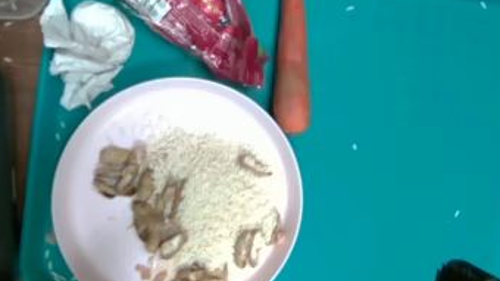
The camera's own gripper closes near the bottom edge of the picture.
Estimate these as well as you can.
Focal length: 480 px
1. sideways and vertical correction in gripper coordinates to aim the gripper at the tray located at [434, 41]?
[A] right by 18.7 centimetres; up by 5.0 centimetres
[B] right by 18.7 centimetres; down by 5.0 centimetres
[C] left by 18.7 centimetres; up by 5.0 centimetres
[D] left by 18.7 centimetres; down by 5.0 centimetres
[B] right by 18.7 centimetres; down by 5.0 centimetres
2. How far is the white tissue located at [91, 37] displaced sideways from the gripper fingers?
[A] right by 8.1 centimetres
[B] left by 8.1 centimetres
[B] left by 8.1 centimetres
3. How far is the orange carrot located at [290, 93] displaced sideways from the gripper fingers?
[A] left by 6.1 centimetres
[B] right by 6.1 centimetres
[B] right by 6.1 centimetres
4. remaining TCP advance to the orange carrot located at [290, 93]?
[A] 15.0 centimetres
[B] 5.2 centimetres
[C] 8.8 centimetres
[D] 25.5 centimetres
[D] 25.5 centimetres
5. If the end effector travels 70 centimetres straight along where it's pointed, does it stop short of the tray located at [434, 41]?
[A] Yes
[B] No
[B] No
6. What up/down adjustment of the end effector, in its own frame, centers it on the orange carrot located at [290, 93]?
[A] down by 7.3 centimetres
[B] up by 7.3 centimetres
[A] down by 7.3 centimetres
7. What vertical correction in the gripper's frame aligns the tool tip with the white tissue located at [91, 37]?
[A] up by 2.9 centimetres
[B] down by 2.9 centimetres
[B] down by 2.9 centimetres
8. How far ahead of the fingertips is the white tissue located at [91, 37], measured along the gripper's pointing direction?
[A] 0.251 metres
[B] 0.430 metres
[A] 0.251 metres
